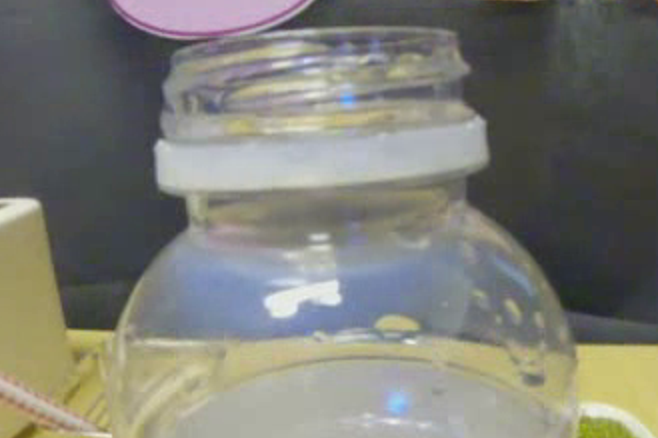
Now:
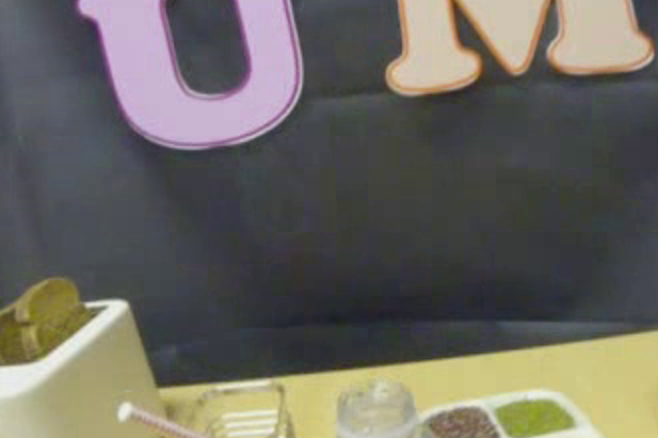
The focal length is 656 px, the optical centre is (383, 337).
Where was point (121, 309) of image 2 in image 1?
[25, 210]
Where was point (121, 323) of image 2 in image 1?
[18, 228]
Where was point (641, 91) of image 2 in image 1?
out of view
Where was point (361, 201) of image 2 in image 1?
hidden
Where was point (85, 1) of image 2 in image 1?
out of view
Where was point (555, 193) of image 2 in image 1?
[632, 151]
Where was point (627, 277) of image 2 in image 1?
out of view
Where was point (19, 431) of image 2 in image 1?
out of view
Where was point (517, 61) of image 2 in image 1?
out of view
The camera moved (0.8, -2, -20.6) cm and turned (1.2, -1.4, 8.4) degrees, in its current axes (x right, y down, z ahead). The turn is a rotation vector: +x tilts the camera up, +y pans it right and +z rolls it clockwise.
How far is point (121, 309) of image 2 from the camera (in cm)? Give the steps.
Same point in image 1: (25, 210)
Lens distortion: too large to triangulate
Depth ≈ 59.7 cm
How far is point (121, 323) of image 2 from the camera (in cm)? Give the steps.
Same point in image 1: (18, 228)
Lens distortion: too large to triangulate
Depth ≈ 58.9 cm
